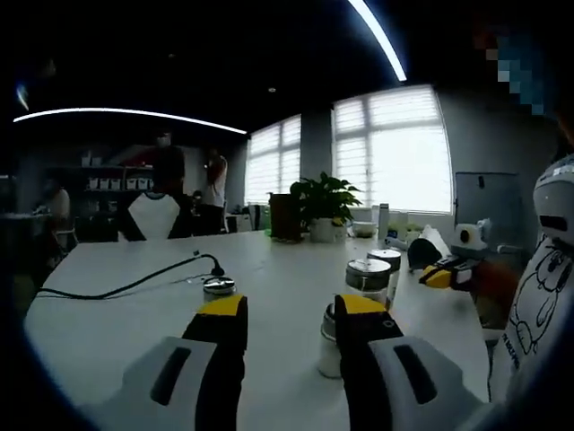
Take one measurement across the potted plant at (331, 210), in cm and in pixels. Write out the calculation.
True size ~ 34.2 cm
Opposite edges: (320, 180), (342, 239)
Apparent size = sqrt((342 - 320)**2 + (239 - 180)**2) = 63 px
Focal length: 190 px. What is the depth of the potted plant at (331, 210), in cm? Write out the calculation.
Depth = focal length * true size / apparent size = 190 * 34.2 / 63 = 103.1 cm
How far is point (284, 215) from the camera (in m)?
1.073
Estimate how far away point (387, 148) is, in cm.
223.4
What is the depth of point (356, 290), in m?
0.196
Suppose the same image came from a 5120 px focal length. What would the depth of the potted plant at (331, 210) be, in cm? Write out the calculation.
Depth = focal length * true size / apparent size = 5120 * 34.2 / 63 = 2779.4 cm
